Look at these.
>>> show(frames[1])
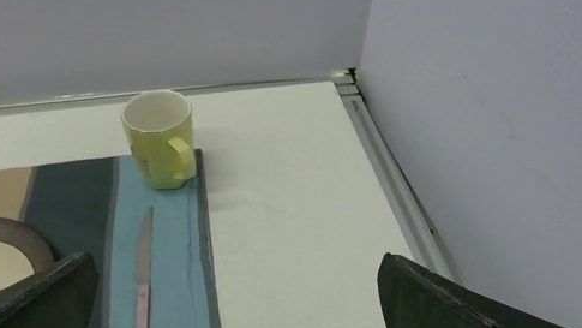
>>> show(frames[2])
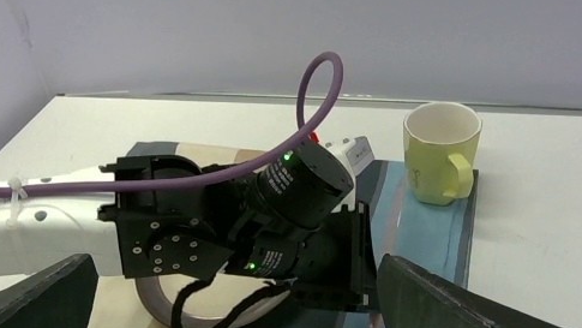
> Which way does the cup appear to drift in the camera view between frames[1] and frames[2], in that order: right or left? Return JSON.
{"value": "right"}
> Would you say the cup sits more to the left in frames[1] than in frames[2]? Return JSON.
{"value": "yes"}
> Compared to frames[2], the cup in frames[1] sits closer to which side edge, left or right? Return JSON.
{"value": "left"}
